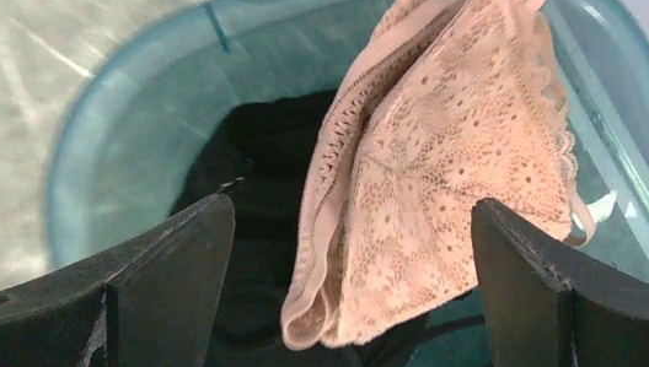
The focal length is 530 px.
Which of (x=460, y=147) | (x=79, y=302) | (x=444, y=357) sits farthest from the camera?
(x=444, y=357)

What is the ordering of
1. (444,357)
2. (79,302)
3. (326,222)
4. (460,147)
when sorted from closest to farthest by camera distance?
(79,302)
(326,222)
(460,147)
(444,357)

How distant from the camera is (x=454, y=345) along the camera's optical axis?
28.5cm

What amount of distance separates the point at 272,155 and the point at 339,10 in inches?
2.55

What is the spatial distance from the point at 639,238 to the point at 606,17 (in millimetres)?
132

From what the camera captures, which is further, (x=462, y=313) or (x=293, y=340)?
(x=462, y=313)

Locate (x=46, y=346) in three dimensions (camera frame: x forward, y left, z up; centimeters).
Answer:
(7.0, 3.4, -2.0)

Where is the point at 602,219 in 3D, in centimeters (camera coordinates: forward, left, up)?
(28.3, -15.4, -2.0)

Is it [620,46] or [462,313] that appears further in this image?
[462,313]

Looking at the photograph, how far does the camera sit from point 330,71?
274 millimetres

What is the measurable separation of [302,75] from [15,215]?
0.153 metres

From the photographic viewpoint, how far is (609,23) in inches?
8.65

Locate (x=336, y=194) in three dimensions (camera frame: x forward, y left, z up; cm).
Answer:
(18.7, -0.4, -0.4)

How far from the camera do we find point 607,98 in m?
0.243

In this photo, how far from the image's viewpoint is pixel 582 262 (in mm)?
93

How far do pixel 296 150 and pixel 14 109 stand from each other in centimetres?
14.6

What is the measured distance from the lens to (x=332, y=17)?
0.696ft

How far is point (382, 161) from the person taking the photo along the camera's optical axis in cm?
18.5

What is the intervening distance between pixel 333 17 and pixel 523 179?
0.352 ft

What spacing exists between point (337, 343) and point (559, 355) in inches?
4.93

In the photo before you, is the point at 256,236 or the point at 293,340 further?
the point at 256,236

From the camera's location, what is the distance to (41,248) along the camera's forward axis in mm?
271

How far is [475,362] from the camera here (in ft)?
0.938
